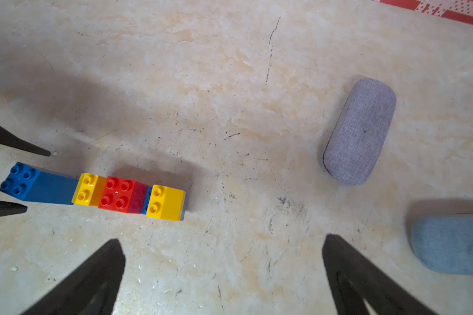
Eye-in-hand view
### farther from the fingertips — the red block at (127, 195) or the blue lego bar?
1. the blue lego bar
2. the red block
1

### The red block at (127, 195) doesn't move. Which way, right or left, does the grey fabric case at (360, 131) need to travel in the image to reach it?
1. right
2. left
2

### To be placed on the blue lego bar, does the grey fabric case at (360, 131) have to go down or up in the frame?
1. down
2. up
1

